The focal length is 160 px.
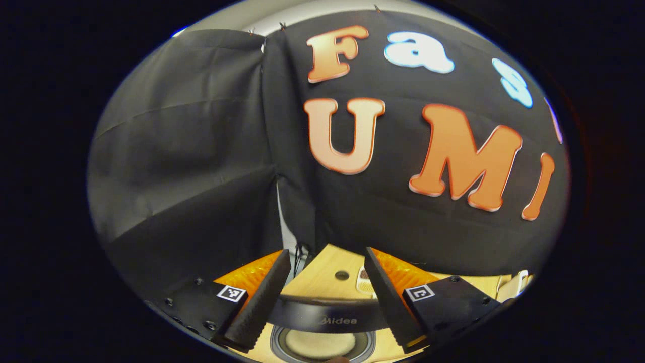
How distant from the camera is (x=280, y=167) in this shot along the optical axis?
2.736ft

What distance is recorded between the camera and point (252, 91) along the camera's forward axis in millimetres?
608

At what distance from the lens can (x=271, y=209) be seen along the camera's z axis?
34.85 inches

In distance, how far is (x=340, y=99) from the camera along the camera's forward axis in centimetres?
49.9

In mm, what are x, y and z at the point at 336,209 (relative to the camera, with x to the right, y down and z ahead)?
(53, 122, 681)

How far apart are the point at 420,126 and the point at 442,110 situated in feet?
0.314

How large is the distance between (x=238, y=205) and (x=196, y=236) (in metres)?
0.264

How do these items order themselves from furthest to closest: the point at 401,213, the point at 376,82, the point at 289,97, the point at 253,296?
the point at 289,97 → the point at 401,213 → the point at 376,82 → the point at 253,296

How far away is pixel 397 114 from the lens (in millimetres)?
406

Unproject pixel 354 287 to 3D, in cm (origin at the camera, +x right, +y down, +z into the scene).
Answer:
(11.1, 42.6, 47.0)

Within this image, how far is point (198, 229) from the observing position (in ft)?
1.594

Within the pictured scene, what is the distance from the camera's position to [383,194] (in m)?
0.531

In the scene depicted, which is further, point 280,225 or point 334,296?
point 280,225

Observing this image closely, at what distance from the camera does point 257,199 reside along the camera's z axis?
769 mm

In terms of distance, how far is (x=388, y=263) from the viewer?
0.352 feet

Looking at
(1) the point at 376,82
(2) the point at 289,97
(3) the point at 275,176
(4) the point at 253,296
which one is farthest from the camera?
(3) the point at 275,176

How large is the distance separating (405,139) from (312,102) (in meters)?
0.396

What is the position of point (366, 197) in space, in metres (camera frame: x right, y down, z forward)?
(0.155, 0.056, 0.576)

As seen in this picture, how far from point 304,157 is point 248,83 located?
53.0 centimetres

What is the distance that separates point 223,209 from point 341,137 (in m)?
0.590

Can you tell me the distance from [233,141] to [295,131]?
0.295 meters

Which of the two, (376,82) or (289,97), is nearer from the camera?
(376,82)

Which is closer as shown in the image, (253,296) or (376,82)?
(253,296)
